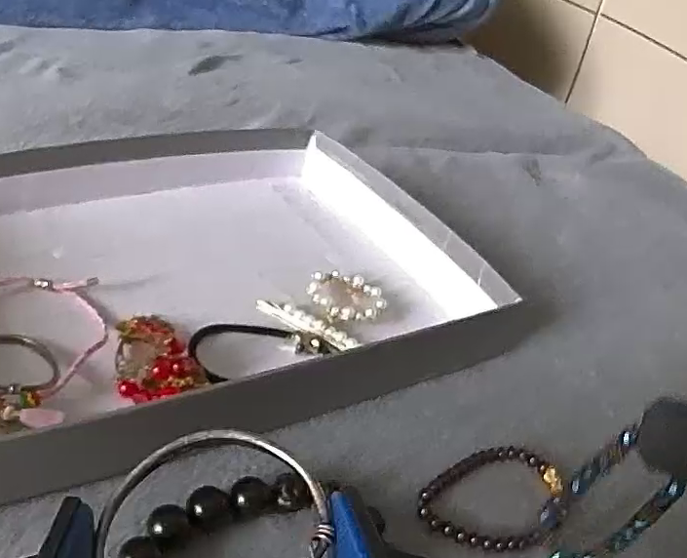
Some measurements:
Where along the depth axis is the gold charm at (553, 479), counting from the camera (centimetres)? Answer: 23.9 centimetres
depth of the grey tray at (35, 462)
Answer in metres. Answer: 0.155 metres
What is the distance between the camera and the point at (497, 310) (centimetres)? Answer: 26.7 centimetres
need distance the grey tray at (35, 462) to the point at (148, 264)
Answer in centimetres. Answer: 14.3 centimetres
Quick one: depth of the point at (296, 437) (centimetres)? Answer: 22.2 centimetres
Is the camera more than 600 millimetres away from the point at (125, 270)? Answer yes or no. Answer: no
